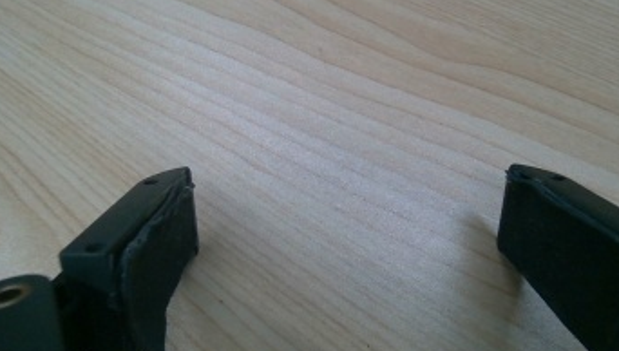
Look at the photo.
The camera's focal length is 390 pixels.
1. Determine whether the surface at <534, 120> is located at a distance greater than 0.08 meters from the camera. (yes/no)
yes
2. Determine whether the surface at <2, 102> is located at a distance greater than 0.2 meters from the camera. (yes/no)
no
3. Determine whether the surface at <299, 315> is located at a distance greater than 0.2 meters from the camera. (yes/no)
no
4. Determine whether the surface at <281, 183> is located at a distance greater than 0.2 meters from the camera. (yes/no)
no
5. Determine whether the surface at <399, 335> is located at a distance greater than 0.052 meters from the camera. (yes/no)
yes
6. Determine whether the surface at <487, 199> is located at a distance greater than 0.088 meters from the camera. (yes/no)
yes
